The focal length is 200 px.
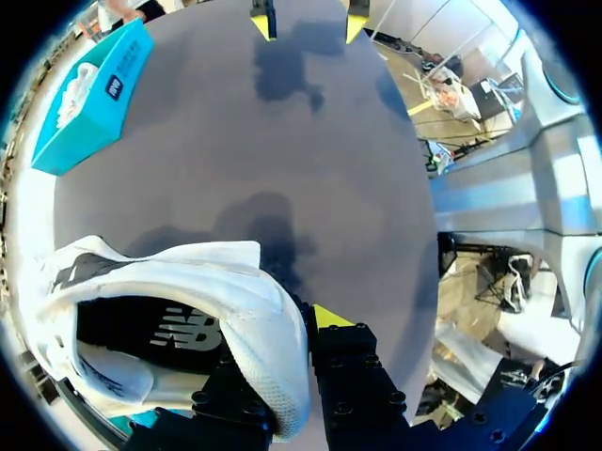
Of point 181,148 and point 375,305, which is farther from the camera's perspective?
point 375,305

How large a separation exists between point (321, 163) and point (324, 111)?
0.365 ft

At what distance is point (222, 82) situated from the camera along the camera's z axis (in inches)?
11.46

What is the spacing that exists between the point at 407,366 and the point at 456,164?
0.713 meters

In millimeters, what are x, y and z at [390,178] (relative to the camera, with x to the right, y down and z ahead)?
(170, -96, 336)

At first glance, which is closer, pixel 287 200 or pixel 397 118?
pixel 287 200

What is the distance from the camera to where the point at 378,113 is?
13.30 inches

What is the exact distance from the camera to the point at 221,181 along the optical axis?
11.45 inches

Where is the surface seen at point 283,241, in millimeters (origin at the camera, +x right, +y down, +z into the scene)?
(-25, 17, 304)

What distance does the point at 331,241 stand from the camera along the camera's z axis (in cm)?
31.5

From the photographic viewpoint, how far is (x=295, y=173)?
30.9cm

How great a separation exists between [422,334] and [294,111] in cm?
53.5

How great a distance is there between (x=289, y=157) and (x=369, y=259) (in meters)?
0.218

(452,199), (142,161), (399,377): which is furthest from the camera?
(452,199)

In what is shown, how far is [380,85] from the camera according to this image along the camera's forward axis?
34.4cm

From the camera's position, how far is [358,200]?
0.324 m

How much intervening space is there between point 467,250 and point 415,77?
1716mm

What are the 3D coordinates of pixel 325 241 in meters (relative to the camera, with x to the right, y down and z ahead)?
(0.042, 0.019, 0.314)

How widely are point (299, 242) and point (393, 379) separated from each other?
403 millimetres

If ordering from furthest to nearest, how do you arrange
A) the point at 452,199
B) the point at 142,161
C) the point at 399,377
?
1. the point at 452,199
2. the point at 399,377
3. the point at 142,161

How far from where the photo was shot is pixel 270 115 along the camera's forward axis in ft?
0.998

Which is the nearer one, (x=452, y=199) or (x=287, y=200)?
(x=287, y=200)

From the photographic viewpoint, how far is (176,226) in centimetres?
27.8
